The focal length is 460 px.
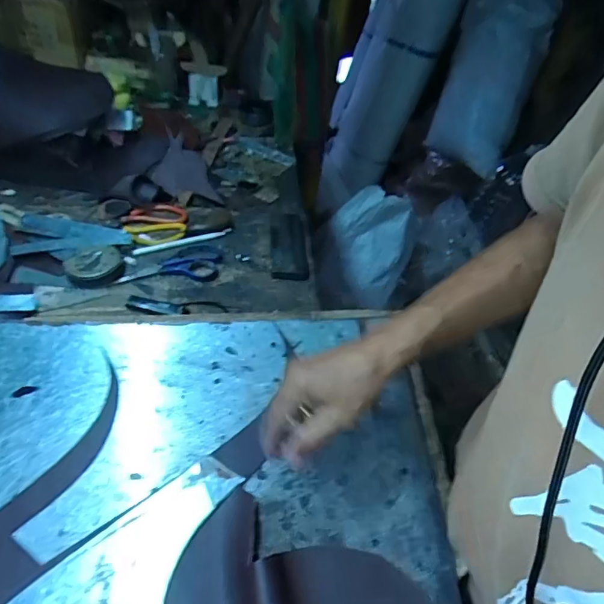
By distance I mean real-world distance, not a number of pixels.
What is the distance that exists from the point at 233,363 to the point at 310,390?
192 mm

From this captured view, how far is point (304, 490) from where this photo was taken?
1.547 feet

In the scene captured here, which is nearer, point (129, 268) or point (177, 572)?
point (177, 572)

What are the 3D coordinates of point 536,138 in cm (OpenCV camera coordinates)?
(83.1, -57.8, 164.3)

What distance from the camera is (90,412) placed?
1.675 ft

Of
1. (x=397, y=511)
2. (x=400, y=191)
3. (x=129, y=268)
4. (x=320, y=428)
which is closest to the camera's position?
(x=320, y=428)

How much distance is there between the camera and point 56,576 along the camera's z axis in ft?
1.32

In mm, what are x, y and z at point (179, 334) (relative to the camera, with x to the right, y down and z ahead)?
(-154, 41, 585)

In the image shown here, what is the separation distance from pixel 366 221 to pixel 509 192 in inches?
27.19

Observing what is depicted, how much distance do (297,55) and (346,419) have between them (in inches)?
32.23

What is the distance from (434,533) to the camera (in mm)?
444

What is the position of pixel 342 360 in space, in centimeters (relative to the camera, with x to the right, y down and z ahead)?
(3.5, 5.0, 39.8)

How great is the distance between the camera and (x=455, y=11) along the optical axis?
64.83 inches

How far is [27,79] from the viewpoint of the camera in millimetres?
802

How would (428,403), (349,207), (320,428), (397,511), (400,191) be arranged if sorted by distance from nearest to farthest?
1. (320,428)
2. (397,511)
3. (428,403)
4. (349,207)
5. (400,191)

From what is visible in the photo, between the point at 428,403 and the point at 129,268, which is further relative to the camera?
the point at 129,268

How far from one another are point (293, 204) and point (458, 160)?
4.124 ft

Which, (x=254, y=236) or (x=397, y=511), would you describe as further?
(x=254, y=236)

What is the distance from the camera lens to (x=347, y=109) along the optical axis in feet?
7.09

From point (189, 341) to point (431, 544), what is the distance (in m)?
0.35

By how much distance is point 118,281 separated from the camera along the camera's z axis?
0.67 meters

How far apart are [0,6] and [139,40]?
0.881 ft

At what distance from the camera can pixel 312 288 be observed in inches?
27.87
